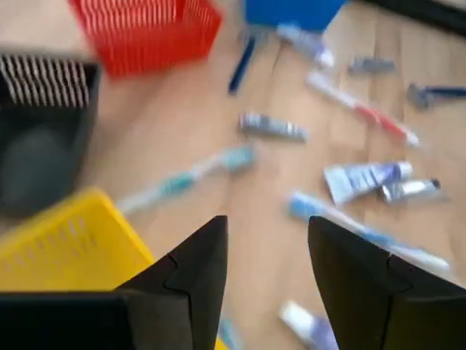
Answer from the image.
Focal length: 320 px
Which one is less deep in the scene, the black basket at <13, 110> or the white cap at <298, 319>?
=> white cap
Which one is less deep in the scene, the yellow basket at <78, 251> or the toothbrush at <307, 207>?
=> yellow basket
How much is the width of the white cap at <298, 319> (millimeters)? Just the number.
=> 18
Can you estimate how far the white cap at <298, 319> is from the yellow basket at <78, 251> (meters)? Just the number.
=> 0.17
